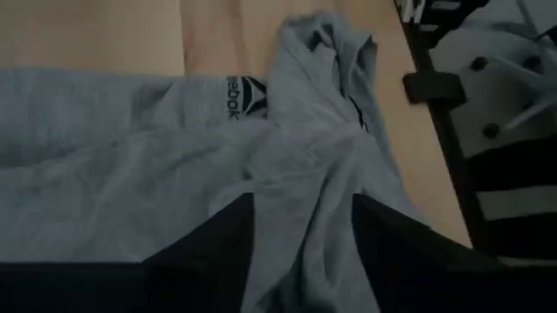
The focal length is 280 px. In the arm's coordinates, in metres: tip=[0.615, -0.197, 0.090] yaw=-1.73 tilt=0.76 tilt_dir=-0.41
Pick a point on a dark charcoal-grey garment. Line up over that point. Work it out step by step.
Dark charcoal-grey garment: at (134, 151)
Where the gripper would land: (282, 225)
Gap right in the picture: about -0.083 m
Gap up in the picture: about 0.041 m
Picture right, in the arm's axes = (cos(yaw), sin(yaw)) = (cos(-1.73), sin(-1.73)) = (-0.159, -0.987)
Picture up, in the arm's axes = (-sin(yaw), cos(yaw)) = (0.987, -0.159)
Move = gap right * picture right + gap up * picture up = -0.083 * (-0.159, -0.987) + 0.041 * (0.987, -0.159) = (0.054, 0.075) m
New position = tip + move = (0.615, -0.197) + (0.054, 0.075) = (0.669, -0.122) m
Distance to move = sqrt(0.054^2 + 0.075^2) = 0.092 m
Already lined up (within 0.02 m)? 0.092 >= 0.02, so no
